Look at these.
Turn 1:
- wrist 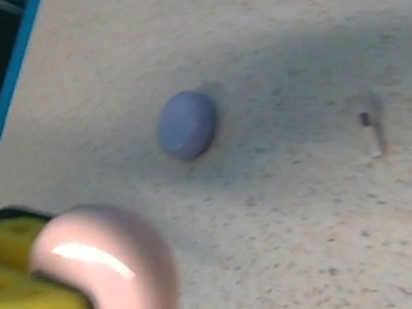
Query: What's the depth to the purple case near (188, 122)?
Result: ~0.369 m
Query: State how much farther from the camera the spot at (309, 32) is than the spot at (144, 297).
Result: ~0.184 m
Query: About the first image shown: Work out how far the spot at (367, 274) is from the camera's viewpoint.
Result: ~0.268 m
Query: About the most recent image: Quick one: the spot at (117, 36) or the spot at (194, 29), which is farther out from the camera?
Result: the spot at (117, 36)
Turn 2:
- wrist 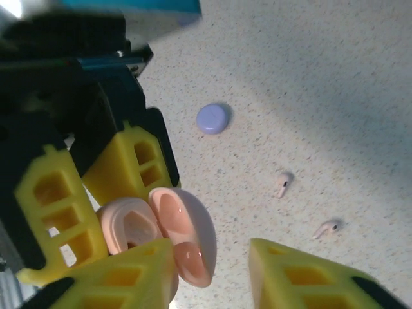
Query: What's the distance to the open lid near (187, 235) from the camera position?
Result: ~0.101 m
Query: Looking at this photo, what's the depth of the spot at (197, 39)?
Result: ~0.474 m
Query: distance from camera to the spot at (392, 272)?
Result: ~0.267 m
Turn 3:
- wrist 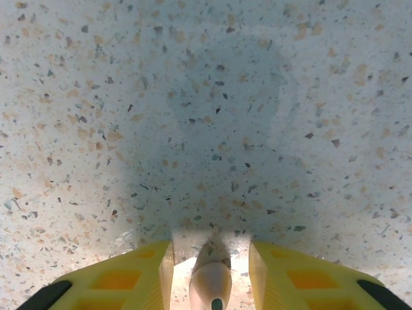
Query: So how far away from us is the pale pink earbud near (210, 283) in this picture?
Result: ~0.084 m
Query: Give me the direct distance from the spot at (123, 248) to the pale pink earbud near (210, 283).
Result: ~0.035 m
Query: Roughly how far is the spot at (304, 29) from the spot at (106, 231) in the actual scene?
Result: ~0.093 m
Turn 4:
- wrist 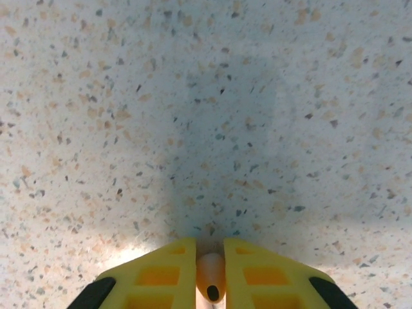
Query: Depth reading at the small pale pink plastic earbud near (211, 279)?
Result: ~0.085 m
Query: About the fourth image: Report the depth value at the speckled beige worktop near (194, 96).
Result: ~0.083 m
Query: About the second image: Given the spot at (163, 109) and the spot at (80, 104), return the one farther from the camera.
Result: the spot at (163, 109)
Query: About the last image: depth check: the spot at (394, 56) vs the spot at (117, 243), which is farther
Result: the spot at (117, 243)
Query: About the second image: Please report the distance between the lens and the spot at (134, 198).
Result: ~0.102 m
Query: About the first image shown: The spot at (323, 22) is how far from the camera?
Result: ~0.327 m
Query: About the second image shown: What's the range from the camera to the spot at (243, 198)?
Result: ~0.343 m
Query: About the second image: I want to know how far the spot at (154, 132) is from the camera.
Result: ~0.114 m
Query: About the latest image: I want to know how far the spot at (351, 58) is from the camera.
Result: ~0.076 m
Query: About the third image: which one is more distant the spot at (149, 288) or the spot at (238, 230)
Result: the spot at (238, 230)
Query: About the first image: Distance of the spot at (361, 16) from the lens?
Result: ~0.307 m
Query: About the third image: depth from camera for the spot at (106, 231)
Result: ~0.094 m
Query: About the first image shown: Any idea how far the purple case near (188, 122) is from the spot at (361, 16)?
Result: ~0.132 m
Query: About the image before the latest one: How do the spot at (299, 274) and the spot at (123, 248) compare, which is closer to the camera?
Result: the spot at (299, 274)
